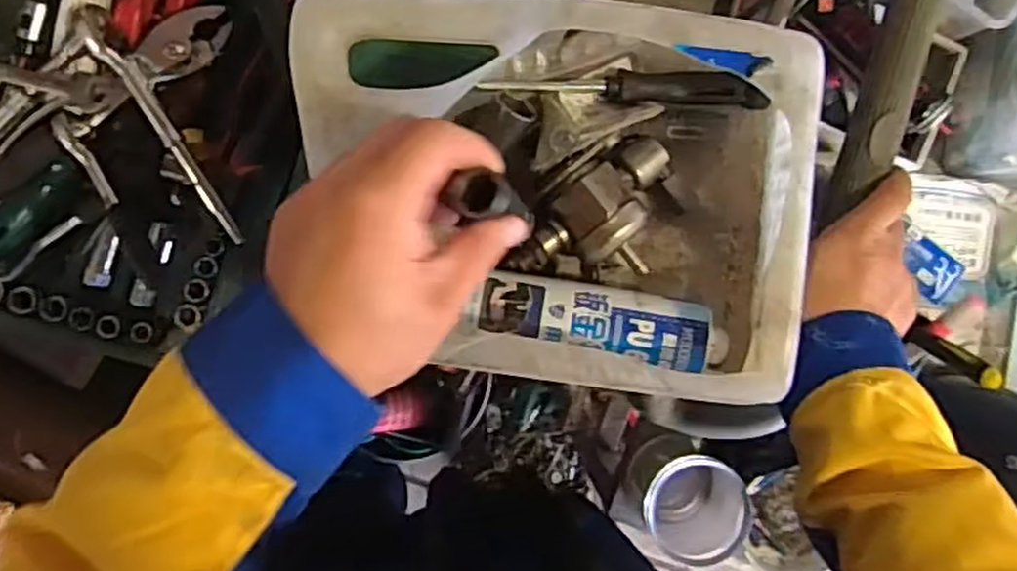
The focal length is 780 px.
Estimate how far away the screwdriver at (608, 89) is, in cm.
47.2
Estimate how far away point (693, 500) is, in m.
0.617
